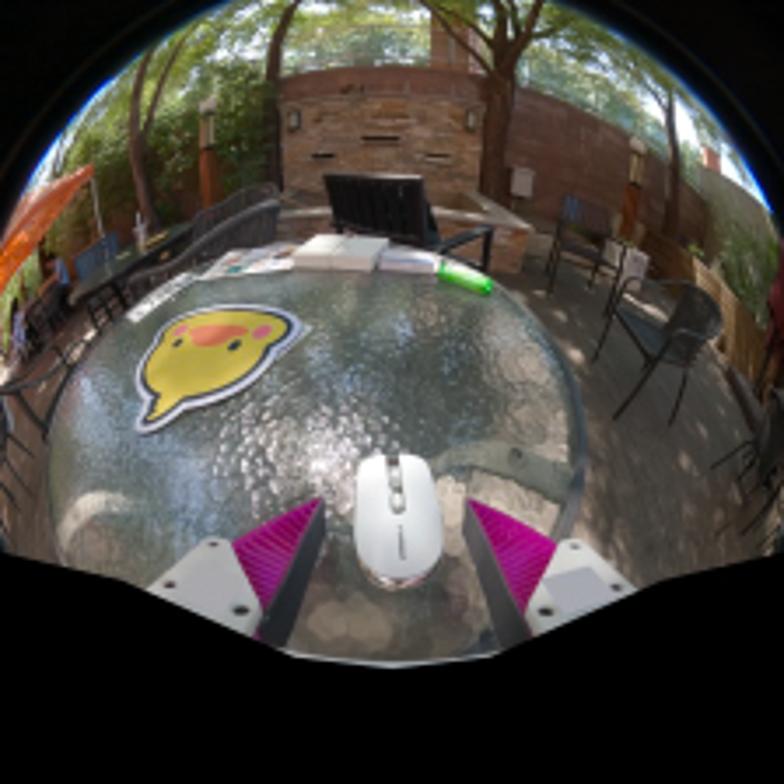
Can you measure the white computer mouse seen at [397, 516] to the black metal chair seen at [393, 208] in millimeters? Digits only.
972
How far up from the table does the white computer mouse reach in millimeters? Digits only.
25
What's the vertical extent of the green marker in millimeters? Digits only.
16
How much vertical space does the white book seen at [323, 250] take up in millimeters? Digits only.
26
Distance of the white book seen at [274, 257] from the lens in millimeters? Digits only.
556
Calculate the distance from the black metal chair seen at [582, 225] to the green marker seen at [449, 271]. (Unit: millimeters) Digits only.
2460
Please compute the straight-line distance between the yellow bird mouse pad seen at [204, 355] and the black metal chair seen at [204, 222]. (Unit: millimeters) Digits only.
2056
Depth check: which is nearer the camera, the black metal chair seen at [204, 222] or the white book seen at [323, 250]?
white book
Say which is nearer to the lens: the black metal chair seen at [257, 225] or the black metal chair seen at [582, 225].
black metal chair seen at [257, 225]
